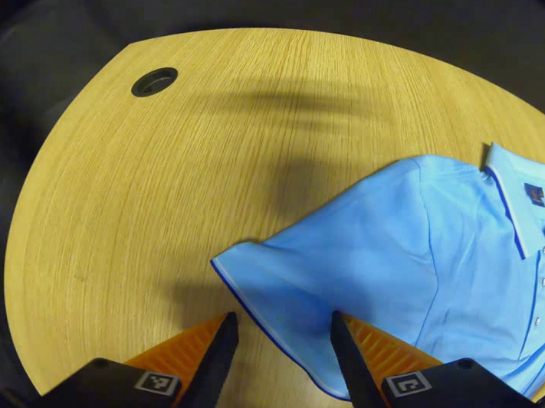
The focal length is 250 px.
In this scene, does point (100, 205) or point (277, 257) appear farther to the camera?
point (100, 205)

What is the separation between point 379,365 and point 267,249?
9.8 cm

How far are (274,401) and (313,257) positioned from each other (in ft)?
0.392

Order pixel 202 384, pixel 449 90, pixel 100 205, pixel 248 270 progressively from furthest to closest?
pixel 449 90 → pixel 100 205 → pixel 248 270 → pixel 202 384

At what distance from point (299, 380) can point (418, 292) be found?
0.334 feet

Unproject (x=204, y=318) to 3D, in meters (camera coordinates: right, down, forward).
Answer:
(-0.045, 0.083, 0.138)

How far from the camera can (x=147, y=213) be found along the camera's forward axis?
6.38 inches

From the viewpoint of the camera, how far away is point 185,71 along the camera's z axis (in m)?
0.216

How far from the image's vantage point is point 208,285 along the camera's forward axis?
0.145 m

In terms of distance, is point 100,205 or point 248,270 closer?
point 248,270

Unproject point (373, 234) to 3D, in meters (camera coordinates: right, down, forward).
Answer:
(0.065, 0.022, 0.148)

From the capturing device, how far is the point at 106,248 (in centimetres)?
15.4

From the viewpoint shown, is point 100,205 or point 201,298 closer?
point 201,298

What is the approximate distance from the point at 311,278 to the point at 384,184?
0.290 feet

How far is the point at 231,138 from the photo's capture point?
18.1 centimetres

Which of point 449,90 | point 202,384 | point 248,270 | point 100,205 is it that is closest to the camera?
point 202,384

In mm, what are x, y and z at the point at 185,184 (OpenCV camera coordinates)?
(-62, -16, 169)

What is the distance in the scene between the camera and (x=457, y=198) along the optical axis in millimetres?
147

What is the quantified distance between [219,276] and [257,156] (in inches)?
3.84

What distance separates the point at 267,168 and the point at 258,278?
8.4 centimetres

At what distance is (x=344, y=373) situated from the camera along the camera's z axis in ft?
0.300

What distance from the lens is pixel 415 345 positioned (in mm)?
118

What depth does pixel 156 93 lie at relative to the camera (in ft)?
0.680
